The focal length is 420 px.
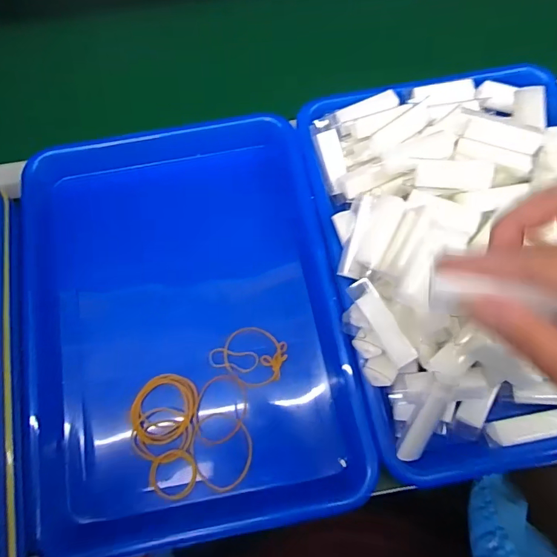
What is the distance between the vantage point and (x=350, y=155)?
1.242 ft

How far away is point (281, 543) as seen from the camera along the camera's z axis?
38.5cm

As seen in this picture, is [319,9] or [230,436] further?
[319,9]

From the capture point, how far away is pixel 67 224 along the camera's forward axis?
370 mm

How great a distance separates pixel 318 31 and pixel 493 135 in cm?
120.2

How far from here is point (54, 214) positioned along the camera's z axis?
36.3 cm

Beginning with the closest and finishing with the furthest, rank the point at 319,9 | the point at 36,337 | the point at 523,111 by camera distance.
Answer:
1. the point at 36,337
2. the point at 523,111
3. the point at 319,9

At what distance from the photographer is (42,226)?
35.2 centimetres

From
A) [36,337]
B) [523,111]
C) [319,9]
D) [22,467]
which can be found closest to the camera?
[22,467]

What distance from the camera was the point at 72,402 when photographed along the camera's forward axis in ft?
1.085

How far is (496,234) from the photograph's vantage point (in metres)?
0.199

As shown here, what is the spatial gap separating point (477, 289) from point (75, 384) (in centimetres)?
30.7

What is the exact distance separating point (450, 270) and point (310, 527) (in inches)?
12.40

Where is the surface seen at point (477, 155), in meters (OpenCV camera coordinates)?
(0.160, -0.099, 0.345)

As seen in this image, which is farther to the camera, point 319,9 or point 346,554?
point 319,9

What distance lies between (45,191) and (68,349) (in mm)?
142

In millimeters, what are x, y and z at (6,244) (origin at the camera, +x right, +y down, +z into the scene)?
(-221, -28, 324)

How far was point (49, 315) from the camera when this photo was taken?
33.7 centimetres

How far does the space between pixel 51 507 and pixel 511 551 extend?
0.318 meters

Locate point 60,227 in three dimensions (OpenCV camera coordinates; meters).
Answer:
(-0.198, -0.046, 0.365)

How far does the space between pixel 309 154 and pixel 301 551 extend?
35.2 centimetres

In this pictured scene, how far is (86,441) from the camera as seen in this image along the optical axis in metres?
0.329

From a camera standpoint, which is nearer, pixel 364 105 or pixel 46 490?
pixel 46 490
